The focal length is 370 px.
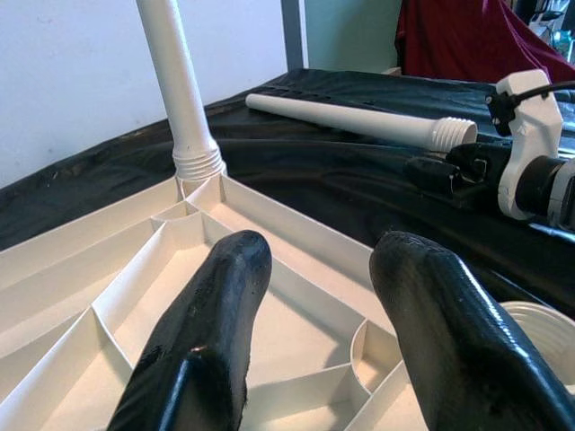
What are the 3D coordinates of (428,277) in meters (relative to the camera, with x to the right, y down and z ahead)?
(0.027, 0.012, 0.072)

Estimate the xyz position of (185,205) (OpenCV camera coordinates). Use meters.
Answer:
(-0.100, -0.008, 0.344)

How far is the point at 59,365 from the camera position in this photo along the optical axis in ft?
0.700

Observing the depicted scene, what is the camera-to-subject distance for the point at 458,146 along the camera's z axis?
346mm

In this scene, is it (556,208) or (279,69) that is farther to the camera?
(279,69)

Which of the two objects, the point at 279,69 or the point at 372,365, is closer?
the point at 372,365

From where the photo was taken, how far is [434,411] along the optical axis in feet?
0.226

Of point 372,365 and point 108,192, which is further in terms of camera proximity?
point 108,192

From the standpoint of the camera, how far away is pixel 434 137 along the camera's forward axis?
42.1 centimetres

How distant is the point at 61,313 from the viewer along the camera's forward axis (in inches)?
10.40

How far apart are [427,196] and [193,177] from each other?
236mm

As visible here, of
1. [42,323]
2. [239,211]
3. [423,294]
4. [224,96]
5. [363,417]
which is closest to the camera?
[423,294]

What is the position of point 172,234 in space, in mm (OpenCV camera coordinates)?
(-103, 18, 315)

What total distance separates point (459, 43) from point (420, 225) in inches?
33.09

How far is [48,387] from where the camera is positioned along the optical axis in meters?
0.205

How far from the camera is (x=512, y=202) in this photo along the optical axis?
11.71 inches

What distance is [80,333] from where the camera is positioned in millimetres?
225

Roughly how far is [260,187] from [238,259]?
1.146 ft

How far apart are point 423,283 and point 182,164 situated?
0.334 metres

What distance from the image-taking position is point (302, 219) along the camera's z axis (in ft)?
1.000

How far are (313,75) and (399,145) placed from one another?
45.9cm

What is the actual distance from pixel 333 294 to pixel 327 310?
1.9 cm

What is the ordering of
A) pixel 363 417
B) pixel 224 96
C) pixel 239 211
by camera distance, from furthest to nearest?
1. pixel 224 96
2. pixel 239 211
3. pixel 363 417
